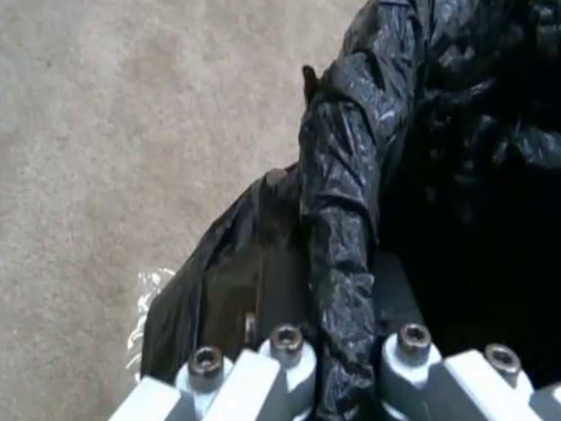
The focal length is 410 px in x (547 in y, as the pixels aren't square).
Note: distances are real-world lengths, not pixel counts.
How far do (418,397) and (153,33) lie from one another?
64.9cm

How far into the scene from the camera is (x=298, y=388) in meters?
0.08

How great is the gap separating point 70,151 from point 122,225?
92 millimetres

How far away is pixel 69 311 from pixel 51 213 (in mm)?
90

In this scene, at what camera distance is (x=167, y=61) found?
629 mm

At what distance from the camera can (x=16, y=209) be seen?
42.3 cm

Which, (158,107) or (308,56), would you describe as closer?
(158,107)

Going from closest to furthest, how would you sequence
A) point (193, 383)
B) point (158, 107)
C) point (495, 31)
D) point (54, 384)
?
1. point (193, 383)
2. point (495, 31)
3. point (54, 384)
4. point (158, 107)

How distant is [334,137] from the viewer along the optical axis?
0.11 m

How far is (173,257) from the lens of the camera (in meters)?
0.48

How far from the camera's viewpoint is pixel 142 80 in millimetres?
588

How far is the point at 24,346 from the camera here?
0.37 metres

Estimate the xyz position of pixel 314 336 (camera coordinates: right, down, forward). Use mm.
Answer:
(8, 22, 94)

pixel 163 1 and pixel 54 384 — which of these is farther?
pixel 163 1

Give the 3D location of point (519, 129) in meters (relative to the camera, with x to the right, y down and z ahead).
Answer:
(0.108, -0.027, 0.183)

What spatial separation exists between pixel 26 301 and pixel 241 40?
0.49 metres

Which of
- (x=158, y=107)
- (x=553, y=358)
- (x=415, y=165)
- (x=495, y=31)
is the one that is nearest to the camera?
(x=495, y=31)

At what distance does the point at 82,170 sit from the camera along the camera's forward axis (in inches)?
18.88

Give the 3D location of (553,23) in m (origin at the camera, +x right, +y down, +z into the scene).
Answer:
(0.107, -0.054, 0.158)

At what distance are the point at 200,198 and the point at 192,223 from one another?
0.113 feet

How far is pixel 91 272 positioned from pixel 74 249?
0.03 meters

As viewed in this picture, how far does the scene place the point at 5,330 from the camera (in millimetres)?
369
